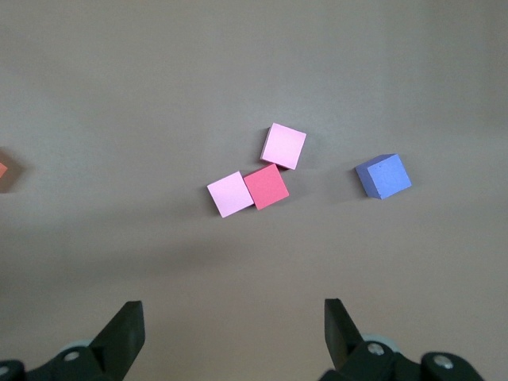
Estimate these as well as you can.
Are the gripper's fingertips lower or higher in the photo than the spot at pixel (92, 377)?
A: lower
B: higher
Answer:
B: higher
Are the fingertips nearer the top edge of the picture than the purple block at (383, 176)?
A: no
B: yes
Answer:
A: no
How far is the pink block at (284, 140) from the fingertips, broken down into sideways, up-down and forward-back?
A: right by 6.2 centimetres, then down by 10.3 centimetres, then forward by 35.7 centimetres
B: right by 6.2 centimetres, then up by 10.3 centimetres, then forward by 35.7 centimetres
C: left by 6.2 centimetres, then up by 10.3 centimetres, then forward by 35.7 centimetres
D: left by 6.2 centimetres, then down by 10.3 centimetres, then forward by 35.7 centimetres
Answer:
B: right by 6.2 centimetres, then up by 10.3 centimetres, then forward by 35.7 centimetres
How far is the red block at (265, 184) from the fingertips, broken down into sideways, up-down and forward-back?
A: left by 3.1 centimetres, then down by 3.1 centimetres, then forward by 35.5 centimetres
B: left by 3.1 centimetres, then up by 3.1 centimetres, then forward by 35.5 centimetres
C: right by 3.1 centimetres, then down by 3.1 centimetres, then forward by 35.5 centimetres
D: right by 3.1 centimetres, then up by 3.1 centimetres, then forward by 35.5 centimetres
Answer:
D: right by 3.1 centimetres, then up by 3.1 centimetres, then forward by 35.5 centimetres
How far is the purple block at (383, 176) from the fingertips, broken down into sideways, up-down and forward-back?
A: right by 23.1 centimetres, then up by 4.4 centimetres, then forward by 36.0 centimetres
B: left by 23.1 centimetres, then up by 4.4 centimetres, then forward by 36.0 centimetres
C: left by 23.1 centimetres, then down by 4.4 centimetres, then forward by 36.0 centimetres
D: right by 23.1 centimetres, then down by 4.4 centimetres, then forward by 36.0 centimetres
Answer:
A: right by 23.1 centimetres, then up by 4.4 centimetres, then forward by 36.0 centimetres
